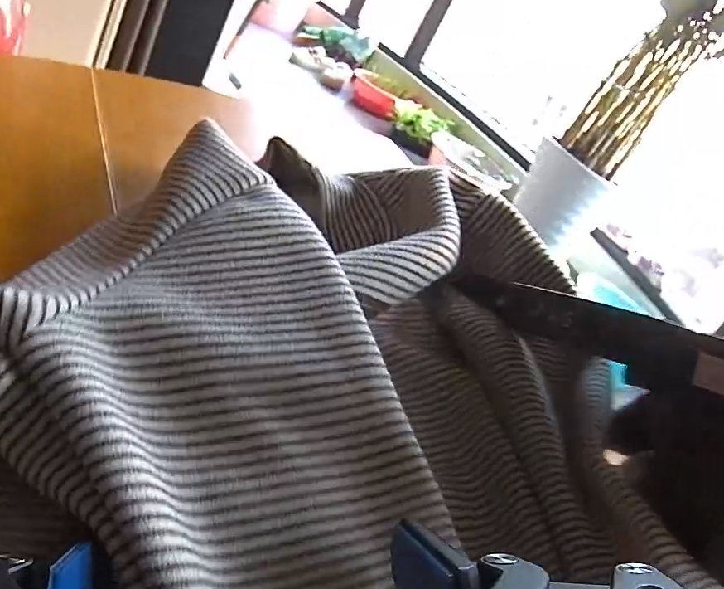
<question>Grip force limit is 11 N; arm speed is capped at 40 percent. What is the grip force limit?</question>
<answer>The grip force limit is 11 N.</answer>
<question>How far does the grey striped garment @ 203,380 lie from the point of view of this shot (inches)? Number only.</question>
<answer>6.1</answer>
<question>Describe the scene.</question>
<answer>A garment with thin dark and light stripes fills most of the view, in front of an orange-brown wooden surface. A long dark tool reaches in from the right and touches the fabric. Behind it, several plants sit along a bright window.</answer>
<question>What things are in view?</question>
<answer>A striped garment, an orange-brown wooden surface, potted plants by a window, a white pot of tall stems, and dark gripper parts are in view.</answer>
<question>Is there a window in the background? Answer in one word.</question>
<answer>Yes</answer>
